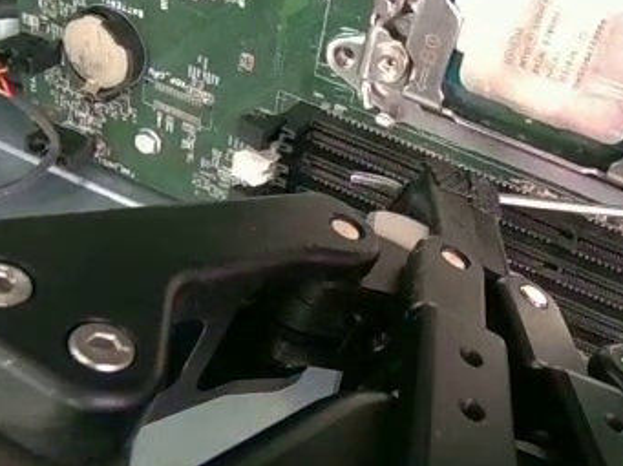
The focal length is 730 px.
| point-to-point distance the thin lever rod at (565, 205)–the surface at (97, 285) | 11.9 cm. |
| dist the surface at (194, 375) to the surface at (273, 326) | 1.5 cm. |
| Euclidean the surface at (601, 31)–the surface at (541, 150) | 3.1 cm. |
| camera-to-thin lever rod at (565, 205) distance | 16.5 cm. |
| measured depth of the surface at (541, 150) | 16.0 cm. |
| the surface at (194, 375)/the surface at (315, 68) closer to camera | The surface at (194, 375). |
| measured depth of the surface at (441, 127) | 16.9 cm. |
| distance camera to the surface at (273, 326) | 10.8 cm. |
